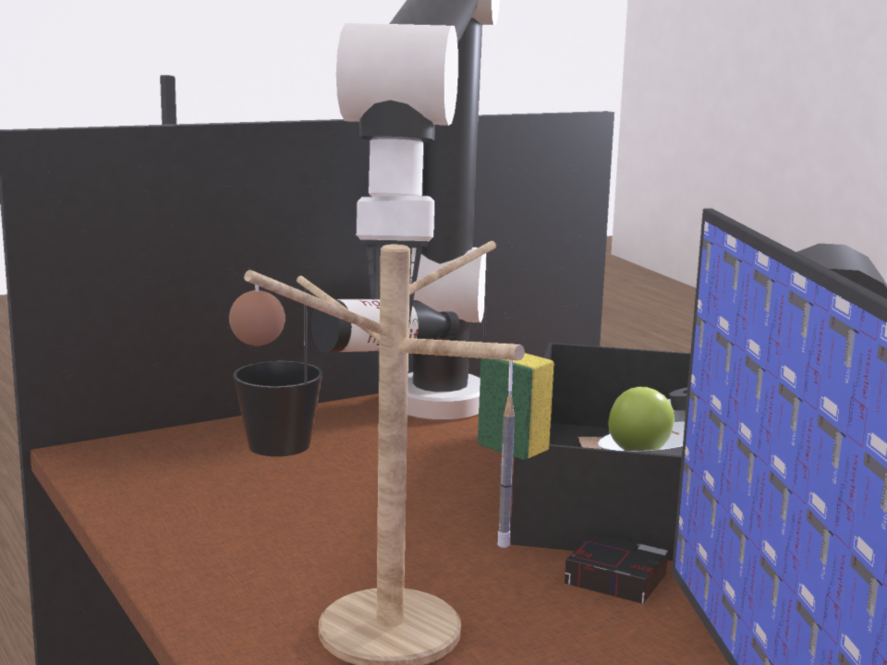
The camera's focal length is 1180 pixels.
<question>What's the depth of the cup at (x=278, y=407) in this frame, in centimetres?</question>
<answer>113.2 cm</answer>
<question>At what distance from the camera does the sponge at (x=525, y=404) appear, in centimetres?</question>
<answer>111.6 cm</answer>
<question>i need the depth for the spot at (x=834, y=80)
Answer in centimetres.</question>
<answer>472.4 cm</answer>
<question>distance camera the pencil at (x=506, y=474)
Answer in centimetres.</question>
<answer>97.6 cm</answer>
<question>Of the spot at (x=377, y=614) and the ball at (x=257, y=318), which one is farther from the camera?</question>
<answer>The spot at (x=377, y=614)</answer>
<question>Going by depth from the camera, is the spot at (x=282, y=394) the nearer one relative to the spot at (x=720, y=496)?</question>
<answer>No</answer>
